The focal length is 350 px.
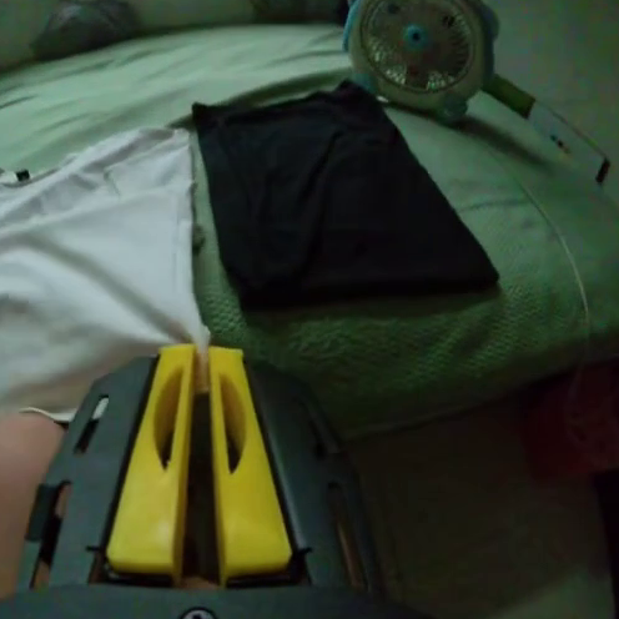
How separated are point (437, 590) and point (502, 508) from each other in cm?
27.5

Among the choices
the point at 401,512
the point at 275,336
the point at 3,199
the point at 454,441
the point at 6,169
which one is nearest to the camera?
the point at 275,336

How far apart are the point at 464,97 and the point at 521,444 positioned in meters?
0.869

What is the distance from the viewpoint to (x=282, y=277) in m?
0.336

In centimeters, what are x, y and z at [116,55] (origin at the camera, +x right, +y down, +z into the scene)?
(-61.2, -95.7, 96.9)

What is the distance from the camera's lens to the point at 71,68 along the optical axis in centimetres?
90.2

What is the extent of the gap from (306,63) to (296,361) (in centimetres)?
91.8

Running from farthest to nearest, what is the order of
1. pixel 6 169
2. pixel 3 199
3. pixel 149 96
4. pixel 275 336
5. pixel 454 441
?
pixel 454 441 → pixel 149 96 → pixel 6 169 → pixel 3 199 → pixel 275 336

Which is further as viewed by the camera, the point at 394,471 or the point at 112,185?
the point at 394,471

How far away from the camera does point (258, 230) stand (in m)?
0.382

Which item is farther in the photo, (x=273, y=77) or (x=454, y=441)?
(x=454, y=441)

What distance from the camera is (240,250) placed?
1.187ft

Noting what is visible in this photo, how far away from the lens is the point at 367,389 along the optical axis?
0.355 metres

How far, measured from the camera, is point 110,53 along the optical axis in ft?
3.277

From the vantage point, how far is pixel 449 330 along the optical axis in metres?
0.390

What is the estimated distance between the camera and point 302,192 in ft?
1.425

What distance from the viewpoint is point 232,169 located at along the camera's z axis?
1.483 feet

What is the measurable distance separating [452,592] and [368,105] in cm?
103.4

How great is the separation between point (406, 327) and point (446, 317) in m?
0.056

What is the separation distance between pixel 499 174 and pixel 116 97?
2.633 ft

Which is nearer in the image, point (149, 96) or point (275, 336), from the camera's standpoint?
point (275, 336)

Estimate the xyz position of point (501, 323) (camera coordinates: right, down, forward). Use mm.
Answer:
(238, 10, 411)

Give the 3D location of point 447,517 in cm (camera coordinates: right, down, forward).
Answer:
(36.9, 48.2, 75.0)
